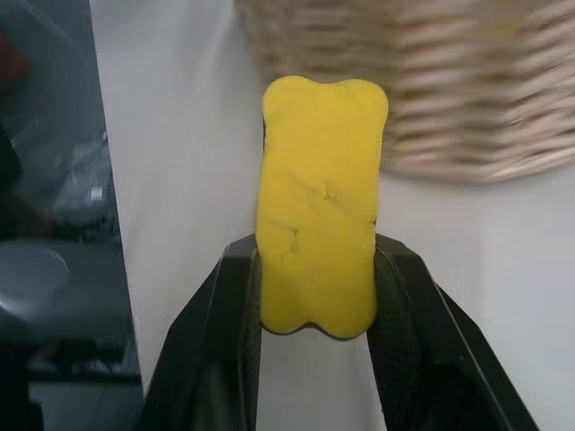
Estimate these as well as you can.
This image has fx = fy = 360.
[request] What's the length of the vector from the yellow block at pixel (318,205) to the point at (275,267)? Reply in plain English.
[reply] Straight line: 0.017 m.
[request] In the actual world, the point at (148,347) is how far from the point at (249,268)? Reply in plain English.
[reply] It comes to 0.119 m.
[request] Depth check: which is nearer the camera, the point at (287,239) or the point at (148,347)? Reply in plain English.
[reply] The nearer one is the point at (287,239).
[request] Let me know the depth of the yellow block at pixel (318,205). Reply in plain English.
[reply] Roughly 0.085 m.
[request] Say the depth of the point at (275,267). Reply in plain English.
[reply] It's about 0.083 m away.
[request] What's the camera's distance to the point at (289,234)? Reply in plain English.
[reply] About 0.084 m.
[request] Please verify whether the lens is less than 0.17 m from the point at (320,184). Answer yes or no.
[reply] Yes
